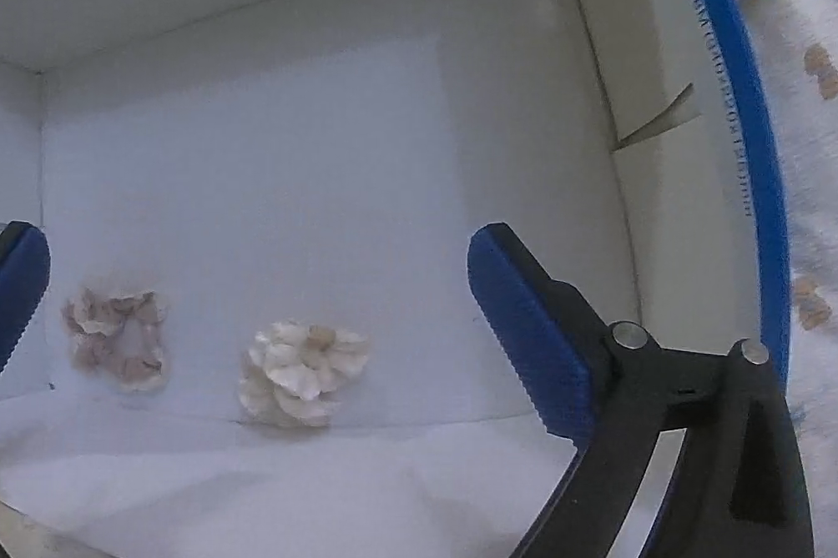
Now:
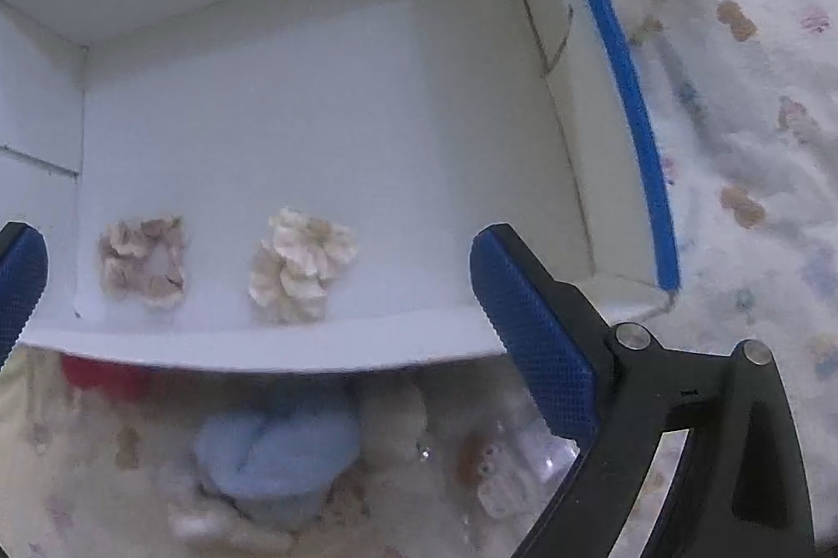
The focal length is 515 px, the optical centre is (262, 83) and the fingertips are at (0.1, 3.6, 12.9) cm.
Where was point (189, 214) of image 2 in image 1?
[165, 289]
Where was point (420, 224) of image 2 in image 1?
[445, 330]
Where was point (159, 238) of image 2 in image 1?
[130, 313]
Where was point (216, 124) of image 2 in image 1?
[195, 182]
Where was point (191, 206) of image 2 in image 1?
[168, 279]
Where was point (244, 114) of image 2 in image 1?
[229, 172]
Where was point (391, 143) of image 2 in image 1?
[413, 226]
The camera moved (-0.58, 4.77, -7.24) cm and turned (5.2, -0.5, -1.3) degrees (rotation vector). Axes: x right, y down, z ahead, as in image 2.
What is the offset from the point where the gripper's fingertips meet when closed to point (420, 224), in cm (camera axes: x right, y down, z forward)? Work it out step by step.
Same point in image 1: (445, 330)
Lens distortion: too large to triangulate
Depth by eye ≈ 24.8 cm
Right of the camera ≈ 8.1 cm
Down from the camera ≈ 7.2 cm
From the fingertips = (right, down, depth) - fingertips = (8.1, 7.2, 24.8) - (0.1, 3.6, 12.9) = (8.0, 3.6, 11.9) cm
Would the fingertips close on that exact spot? no
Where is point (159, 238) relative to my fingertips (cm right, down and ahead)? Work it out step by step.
Same point in image 1: (130, 313)
Lens distortion: too large to triangulate
Depth by eye ≈ 30.4 cm
Right of the camera ≈ -6.4 cm
Down from the camera ≈ 9.5 cm
From the fingertips = (right, down, depth) - fingertips = (-6.4, 9.5, 30.4) - (0.1, 3.6, 12.9) = (-6.5, 5.9, 17.5) cm
Would the fingertips close on that exact spot? no
